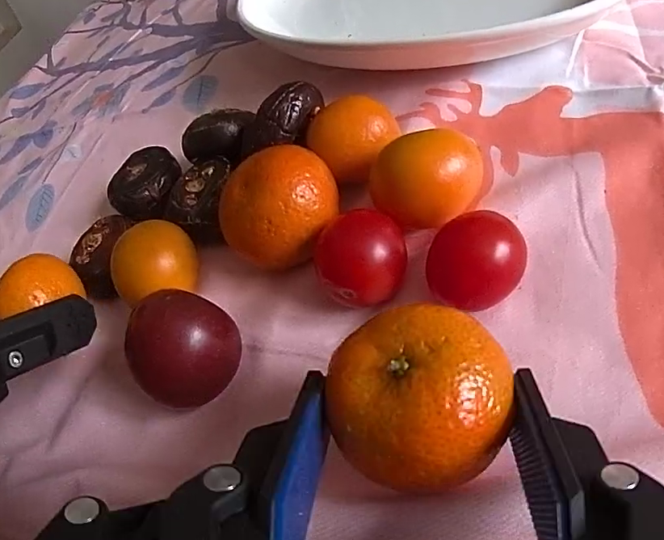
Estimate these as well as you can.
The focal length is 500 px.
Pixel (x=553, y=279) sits 15 cm from the camera.
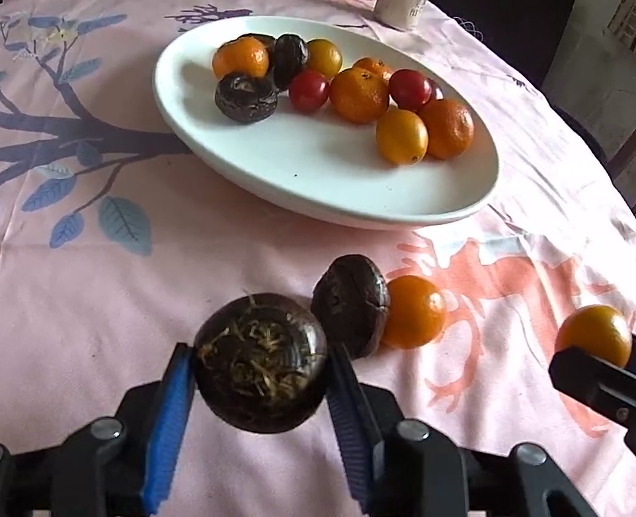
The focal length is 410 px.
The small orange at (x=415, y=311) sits 18 cm from the camera.
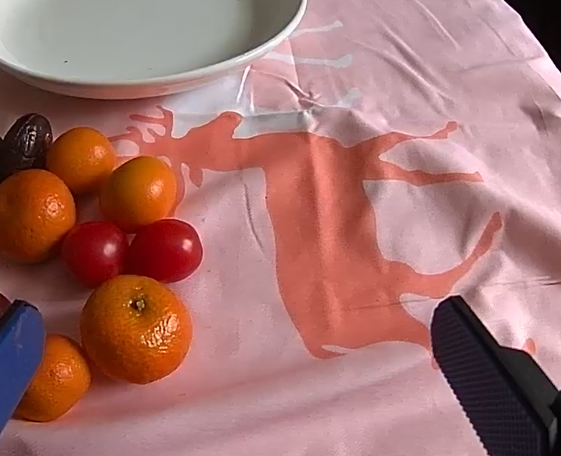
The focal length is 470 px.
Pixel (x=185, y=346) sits 18 cm from the camera.
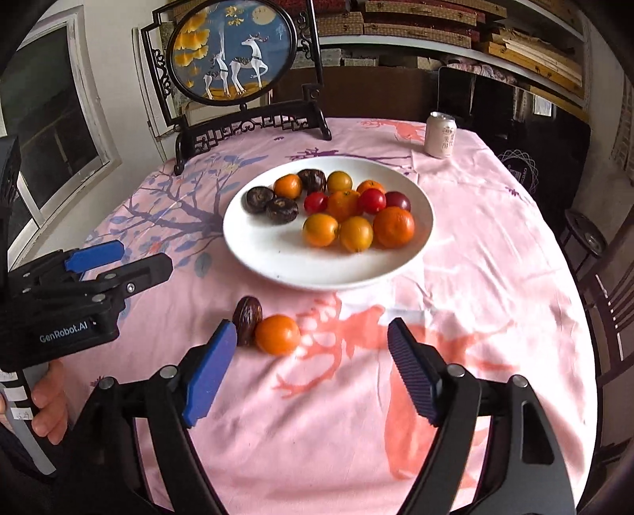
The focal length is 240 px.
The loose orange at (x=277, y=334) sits 19 cm from the camera.
